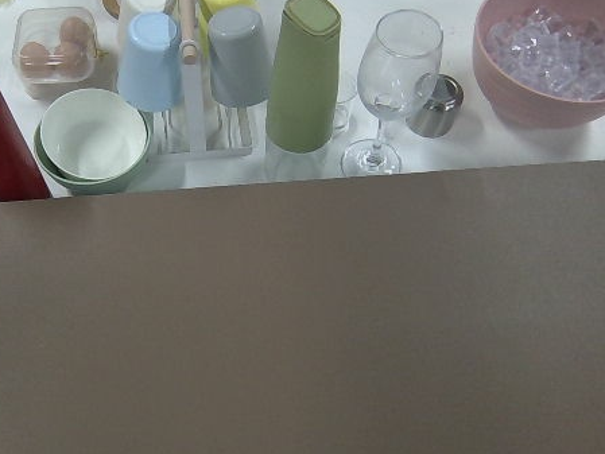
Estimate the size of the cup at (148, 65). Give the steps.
Real size ≈ 10.2 cm
Edges: (148, 12), (148, 111)
Apparent size = 111 − 12 = 99 px
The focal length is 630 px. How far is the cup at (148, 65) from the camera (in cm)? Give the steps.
Depth = focal length × real size / apparent size = 630 × 10.2 / 99 = 64.9 cm
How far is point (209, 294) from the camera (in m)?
0.56
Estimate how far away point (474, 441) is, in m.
0.50
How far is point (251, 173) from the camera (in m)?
0.74
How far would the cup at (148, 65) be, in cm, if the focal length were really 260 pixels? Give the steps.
Depth = focal length × real size / apparent size = 260 × 10.2 / 99 = 26.8 cm
